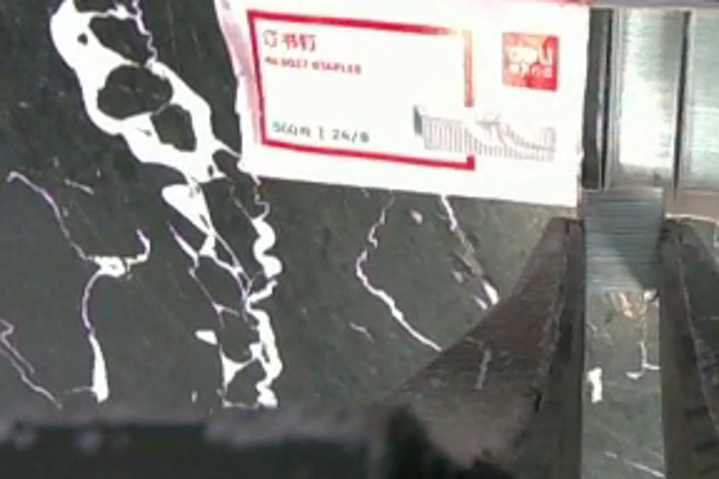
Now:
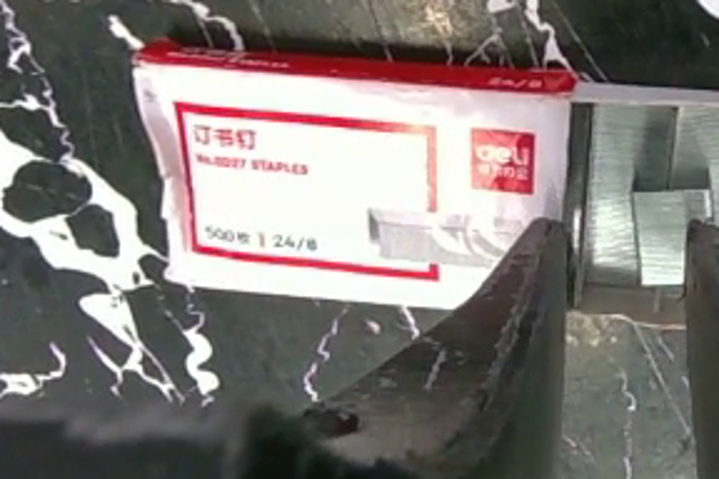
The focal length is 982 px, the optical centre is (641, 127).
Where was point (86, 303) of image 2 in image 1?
[167, 193]
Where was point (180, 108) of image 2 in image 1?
[252, 15]
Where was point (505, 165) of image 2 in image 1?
[533, 65]
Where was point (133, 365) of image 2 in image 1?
[208, 250]
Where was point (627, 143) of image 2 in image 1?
[644, 46]
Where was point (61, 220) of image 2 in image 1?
[146, 118]
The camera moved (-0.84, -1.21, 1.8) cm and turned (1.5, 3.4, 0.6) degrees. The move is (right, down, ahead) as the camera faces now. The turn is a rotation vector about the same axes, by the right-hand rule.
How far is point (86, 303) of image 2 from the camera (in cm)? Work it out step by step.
Same point in image 1: (167, 193)
Lens distortion: too large to triangulate
Estimated depth ≈ 17.9 cm
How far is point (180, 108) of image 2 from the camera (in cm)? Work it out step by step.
Same point in image 1: (252, 15)
Lens distortion: small
Corrected for the turn = (252, 15) rotated by (-1.5, -3.4, -0.6) degrees = (183, 43)
Disparity in y = 43 - 108 = -65 px
Pixels from centre = 43 - 127 = -84 px
Depth = (focal length × move down - pixels from centre × move ahead) / disparity = (982 × (-1.21) - (-84) × 1.8) / (-65) = (-1188.22 - (-151.2)) / (-65) = -1037.02 / (-65) = 16.0 cm
